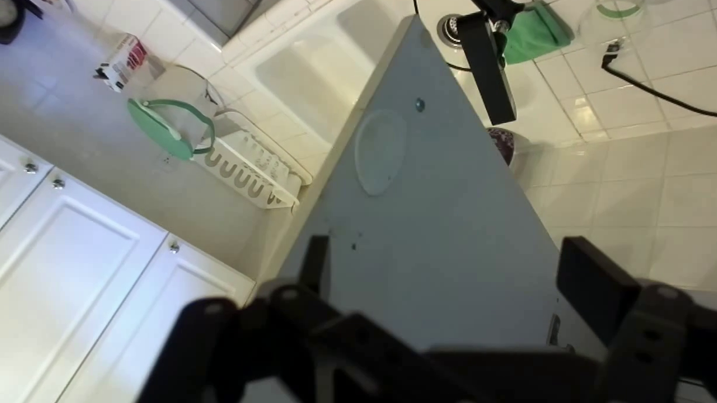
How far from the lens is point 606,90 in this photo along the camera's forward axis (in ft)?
2.77

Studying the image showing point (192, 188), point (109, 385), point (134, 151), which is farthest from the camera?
point (192, 188)

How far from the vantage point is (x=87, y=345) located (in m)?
1.26

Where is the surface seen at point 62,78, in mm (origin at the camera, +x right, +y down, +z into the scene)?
(-1079, -449, 1587)

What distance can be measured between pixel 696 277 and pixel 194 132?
1.44m

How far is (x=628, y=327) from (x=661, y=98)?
911 mm

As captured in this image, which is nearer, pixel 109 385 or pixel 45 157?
pixel 109 385

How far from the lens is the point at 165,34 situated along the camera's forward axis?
136.7 centimetres

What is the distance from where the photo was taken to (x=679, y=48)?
71.2 cm

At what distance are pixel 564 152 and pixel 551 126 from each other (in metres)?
0.08

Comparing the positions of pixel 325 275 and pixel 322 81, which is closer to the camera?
pixel 325 275

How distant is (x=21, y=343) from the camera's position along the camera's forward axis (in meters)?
1.18

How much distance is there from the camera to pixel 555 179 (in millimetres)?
996

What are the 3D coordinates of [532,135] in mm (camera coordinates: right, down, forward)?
(427, -163, 1047)

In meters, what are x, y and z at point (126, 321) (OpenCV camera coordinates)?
(-0.719, 0.374, 1.342)

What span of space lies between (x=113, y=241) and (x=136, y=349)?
344 mm

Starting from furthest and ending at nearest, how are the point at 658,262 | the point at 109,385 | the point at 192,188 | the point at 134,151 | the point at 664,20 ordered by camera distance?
the point at 192,188 → the point at 134,151 → the point at 109,385 → the point at 658,262 → the point at 664,20

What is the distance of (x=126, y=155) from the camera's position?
168.4 centimetres

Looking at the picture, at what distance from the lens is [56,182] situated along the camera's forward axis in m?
1.30

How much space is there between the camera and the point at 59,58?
1.59 metres

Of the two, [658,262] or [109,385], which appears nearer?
[658,262]

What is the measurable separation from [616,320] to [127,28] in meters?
1.67

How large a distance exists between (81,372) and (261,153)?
3.051 feet
